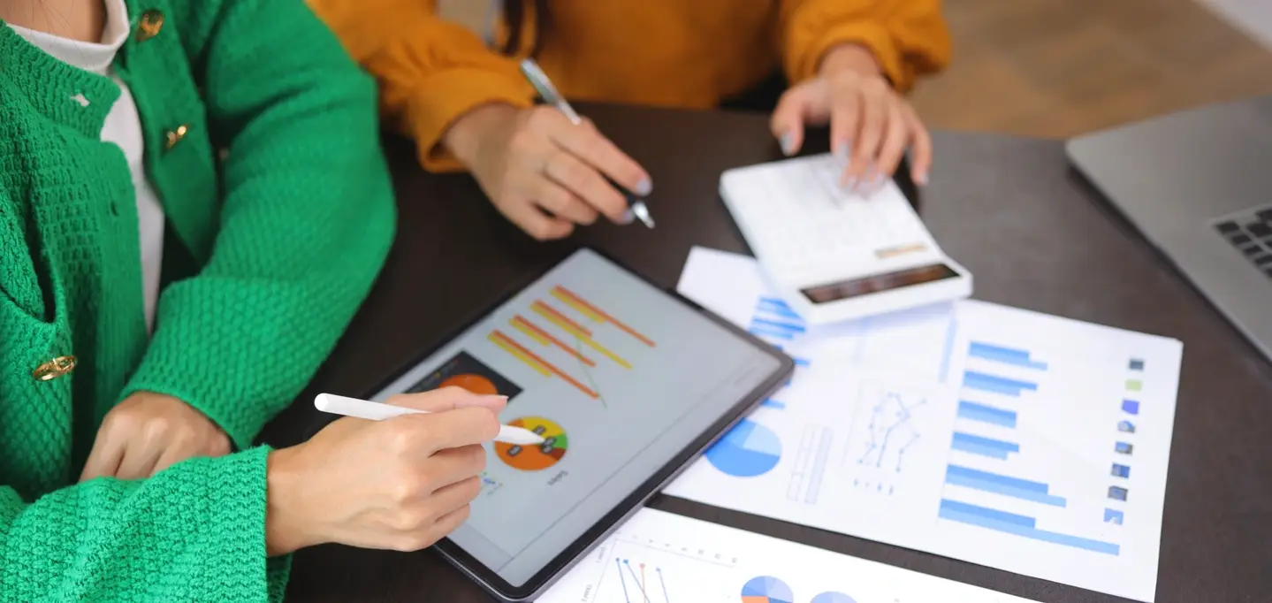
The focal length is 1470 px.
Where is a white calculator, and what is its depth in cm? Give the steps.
Pixel: (837, 240)
Edges: (720, 185), (967, 296)
Size in pixels = √((967 - 720)² + (296 - 185)²) = 271 px
True size ≈ 19.4 cm
Depth = focal length × true size / size in pixels = 1470 × 19.4 / 271 = 105.2 cm
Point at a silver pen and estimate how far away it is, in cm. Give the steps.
Pixel: (575, 118)
Edges: (524, 58), (652, 226)
Size in pixels = √((652 - 524)² + (226 - 58)²) = 211 px
True size ≈ 16.0 cm
Depth = focal length × true size / size in pixels = 1470 × 16.0 / 211 = 111.5 cm
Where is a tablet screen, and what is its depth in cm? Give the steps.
Pixel: (584, 402)
Edges: (451, 536), (691, 307)
Size in pixels = √((691 - 451)² + (536 - 307)²) = 332 px
True size ≈ 21.8 cm
Depth = focal length × true size / size in pixels = 1470 × 21.8 / 332 = 96.5 cm
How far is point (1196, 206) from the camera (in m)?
1.058
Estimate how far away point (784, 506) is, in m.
0.910
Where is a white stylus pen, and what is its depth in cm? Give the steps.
Pixel: (399, 411)
Edges: (315, 399), (541, 439)
Size in pixels = √((541 - 315)² + (439 - 399)²) = 230 px
True size ≈ 13.1 cm
Depth = focal length × true size / size in pixels = 1470 × 13.1 / 230 = 83.7 cm
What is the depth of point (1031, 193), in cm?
109.6
